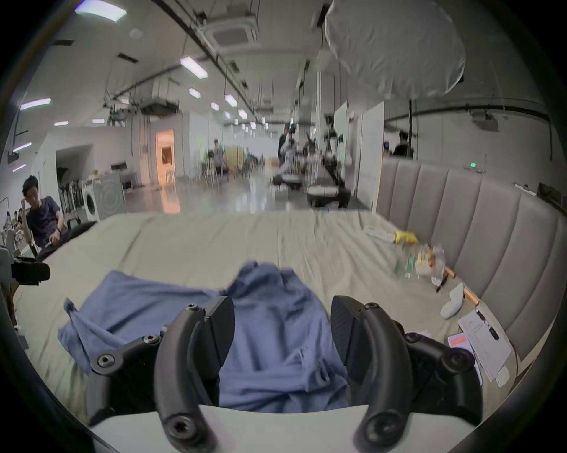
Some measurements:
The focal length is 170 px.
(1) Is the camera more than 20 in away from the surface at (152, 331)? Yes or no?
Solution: No
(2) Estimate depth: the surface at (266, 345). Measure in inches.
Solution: Roughly 9.9 in
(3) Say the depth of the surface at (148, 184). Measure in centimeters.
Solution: Roughly 566.5 cm
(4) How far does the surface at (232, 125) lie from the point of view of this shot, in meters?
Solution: Roughly 6.264 m
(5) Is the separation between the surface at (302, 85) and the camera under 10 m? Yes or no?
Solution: Yes
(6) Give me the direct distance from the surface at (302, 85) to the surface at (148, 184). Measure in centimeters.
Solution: Roughly 784.6 cm
